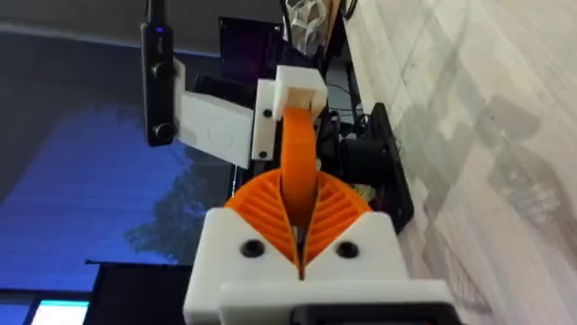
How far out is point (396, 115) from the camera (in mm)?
458

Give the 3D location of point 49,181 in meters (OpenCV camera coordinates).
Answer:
(-1.817, 0.174, 2.457)

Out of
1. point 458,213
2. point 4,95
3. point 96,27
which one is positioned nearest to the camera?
point 458,213

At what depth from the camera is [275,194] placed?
17.3 cm

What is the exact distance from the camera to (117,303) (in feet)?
4.556

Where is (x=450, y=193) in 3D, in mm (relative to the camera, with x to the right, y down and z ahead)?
(153, 35, 320)

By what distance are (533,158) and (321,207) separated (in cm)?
16.7

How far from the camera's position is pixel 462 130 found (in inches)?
12.20

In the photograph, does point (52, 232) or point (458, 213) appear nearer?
point (458, 213)

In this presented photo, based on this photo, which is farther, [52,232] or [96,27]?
[96,27]

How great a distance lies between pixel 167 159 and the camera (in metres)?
2.741

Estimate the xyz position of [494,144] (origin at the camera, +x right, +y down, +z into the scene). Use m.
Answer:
(0.164, -0.010, 0.268)

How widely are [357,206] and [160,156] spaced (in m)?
2.820

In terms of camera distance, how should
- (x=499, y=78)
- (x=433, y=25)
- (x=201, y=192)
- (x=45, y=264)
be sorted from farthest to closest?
(x=201, y=192)
(x=45, y=264)
(x=433, y=25)
(x=499, y=78)

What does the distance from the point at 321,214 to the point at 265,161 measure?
0.483 feet

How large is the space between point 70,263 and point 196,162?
1.107 metres

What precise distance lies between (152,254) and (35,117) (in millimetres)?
1638

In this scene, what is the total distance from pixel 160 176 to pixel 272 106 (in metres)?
2.591

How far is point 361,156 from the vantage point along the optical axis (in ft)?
1.439

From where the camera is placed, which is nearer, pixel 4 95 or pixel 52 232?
pixel 52 232

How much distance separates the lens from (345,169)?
17.23 inches

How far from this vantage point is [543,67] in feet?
0.753

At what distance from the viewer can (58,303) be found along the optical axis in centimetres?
200.3
